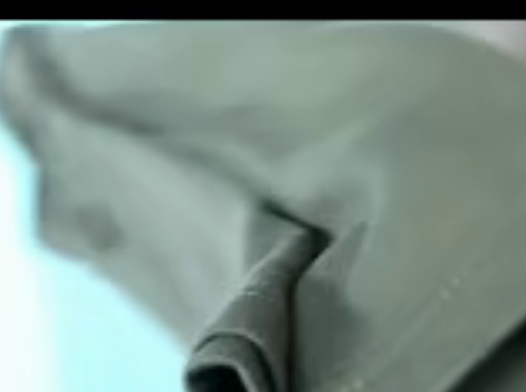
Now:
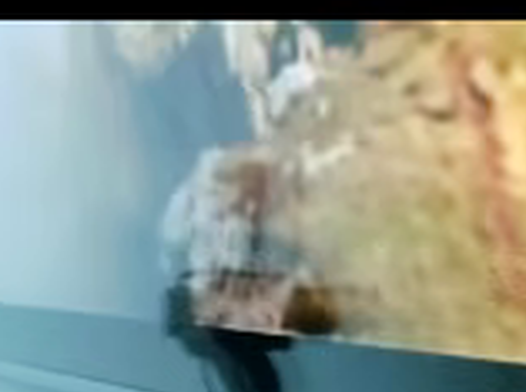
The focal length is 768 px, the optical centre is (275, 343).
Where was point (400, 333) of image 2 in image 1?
out of view
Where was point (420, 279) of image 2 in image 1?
out of view
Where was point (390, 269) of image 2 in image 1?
out of view
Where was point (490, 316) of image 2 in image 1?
out of view
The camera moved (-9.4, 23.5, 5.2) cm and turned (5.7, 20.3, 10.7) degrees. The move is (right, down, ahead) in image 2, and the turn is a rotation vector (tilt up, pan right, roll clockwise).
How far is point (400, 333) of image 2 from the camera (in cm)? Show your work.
Same point in image 1: out of view, so can't triangulate
Depth by eye ~ 31.6 cm
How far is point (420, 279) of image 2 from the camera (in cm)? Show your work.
Same point in image 1: out of view, so can't triangulate
Depth by eye ~ 30.1 cm
